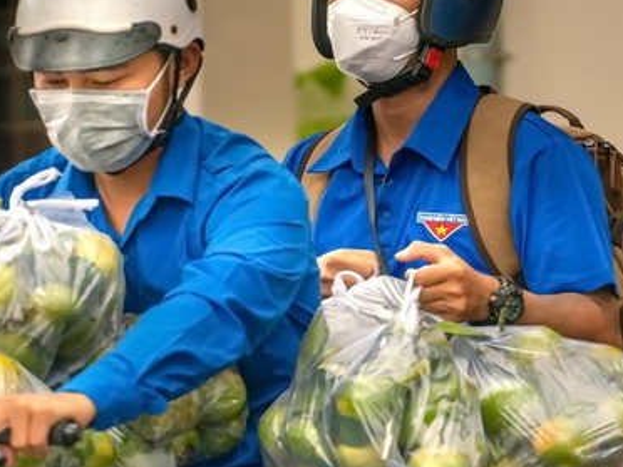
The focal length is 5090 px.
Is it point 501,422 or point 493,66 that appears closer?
point 501,422

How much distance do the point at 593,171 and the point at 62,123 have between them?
116cm

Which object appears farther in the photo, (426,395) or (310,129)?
(310,129)

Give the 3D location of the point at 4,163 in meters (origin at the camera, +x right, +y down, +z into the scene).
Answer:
(-1.12, -0.26, 18.59)

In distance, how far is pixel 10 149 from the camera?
18554 mm

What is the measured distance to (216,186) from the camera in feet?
25.3

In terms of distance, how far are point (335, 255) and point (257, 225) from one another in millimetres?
908

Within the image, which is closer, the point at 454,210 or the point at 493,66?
the point at 454,210

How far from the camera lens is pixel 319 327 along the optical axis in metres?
7.60

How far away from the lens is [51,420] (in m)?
6.50

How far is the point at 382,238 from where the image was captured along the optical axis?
8.51 metres

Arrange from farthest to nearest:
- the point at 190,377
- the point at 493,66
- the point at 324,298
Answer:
the point at 493,66 > the point at 324,298 > the point at 190,377

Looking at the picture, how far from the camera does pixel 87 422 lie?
661cm

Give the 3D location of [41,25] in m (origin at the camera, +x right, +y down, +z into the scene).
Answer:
(-0.40, -0.31, 7.57)

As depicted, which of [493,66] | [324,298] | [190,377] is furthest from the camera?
[493,66]

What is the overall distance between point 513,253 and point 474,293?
395 mm

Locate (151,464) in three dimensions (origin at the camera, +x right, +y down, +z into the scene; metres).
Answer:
(-0.23, 0.33, 7.33)

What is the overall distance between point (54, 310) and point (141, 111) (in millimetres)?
544

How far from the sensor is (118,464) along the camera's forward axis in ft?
24.0

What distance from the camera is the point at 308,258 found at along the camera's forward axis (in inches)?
294

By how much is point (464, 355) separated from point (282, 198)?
1.45 ft

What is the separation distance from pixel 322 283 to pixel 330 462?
97 centimetres

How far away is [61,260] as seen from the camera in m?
7.22
